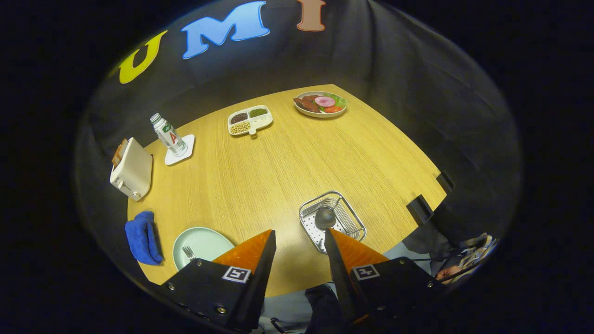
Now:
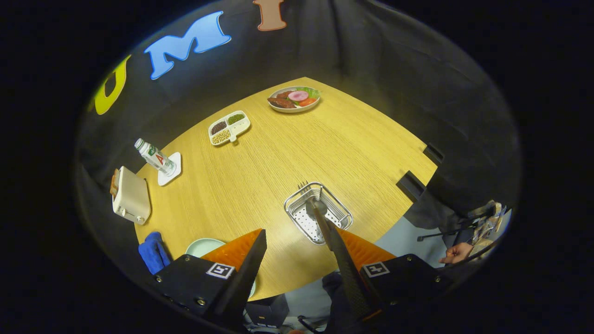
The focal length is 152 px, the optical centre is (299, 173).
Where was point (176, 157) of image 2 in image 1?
[190, 139]
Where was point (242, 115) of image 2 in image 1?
[265, 110]
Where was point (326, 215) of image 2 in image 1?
[335, 226]
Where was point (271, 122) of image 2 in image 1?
[294, 122]
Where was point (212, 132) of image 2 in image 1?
[232, 122]
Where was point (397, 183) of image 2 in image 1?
[407, 205]
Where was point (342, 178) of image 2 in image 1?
[356, 191]
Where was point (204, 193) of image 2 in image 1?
[211, 181]
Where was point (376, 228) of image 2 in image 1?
[380, 245]
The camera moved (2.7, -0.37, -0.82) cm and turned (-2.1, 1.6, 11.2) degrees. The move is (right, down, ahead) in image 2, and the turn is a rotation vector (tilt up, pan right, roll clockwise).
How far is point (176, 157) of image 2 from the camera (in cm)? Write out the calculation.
Same point in image 1: (190, 139)
Lens distortion: too large to triangulate
Estimated depth ≈ 43.4 cm
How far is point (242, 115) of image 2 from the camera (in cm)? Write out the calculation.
Same point in image 1: (265, 110)
Lens distortion: too large to triangulate
Estimated depth ≈ 49.5 cm
